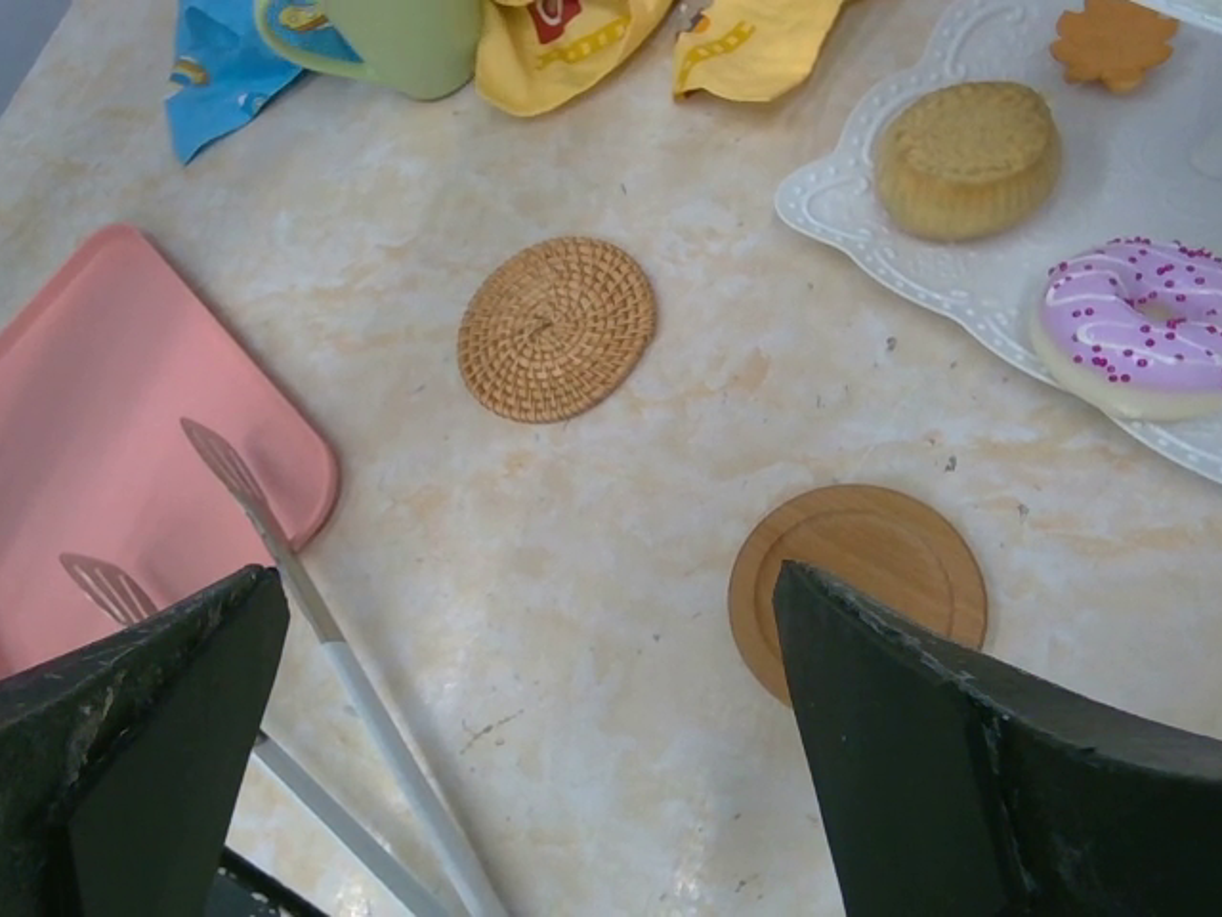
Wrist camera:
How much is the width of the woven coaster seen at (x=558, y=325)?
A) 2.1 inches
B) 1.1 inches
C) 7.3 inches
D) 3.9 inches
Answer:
D)
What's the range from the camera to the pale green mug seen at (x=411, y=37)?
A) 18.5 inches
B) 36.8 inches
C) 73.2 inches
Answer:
A)
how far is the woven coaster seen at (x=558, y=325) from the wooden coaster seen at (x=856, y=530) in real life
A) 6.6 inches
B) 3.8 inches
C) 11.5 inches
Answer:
A)
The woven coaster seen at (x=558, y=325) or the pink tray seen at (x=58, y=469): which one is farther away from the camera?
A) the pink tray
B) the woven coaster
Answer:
A)
